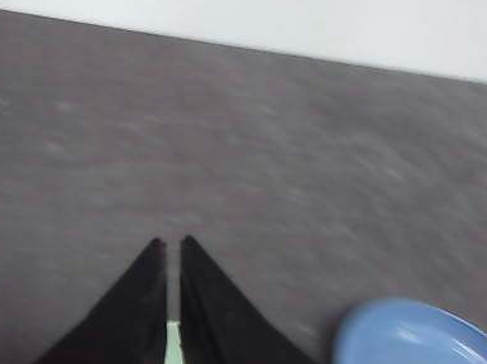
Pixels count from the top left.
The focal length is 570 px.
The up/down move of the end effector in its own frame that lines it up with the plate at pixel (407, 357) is 0.285 m down.
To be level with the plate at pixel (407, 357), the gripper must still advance 0.275 m.
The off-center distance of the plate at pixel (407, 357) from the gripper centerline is 0.194 m to the right.
